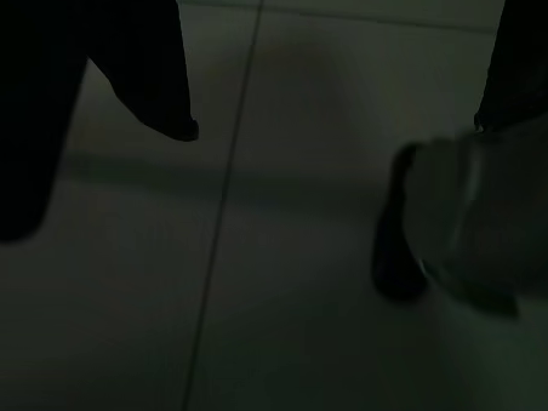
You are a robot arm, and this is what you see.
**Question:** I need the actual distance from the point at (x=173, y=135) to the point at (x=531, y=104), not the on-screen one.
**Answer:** 0.073 m

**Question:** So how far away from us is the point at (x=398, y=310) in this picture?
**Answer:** 0.521 m

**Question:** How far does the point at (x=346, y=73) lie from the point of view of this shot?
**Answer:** 0.587 m

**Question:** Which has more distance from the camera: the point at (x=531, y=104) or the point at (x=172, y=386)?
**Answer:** The point at (x=172, y=386)

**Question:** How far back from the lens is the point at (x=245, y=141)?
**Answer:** 0.581 m

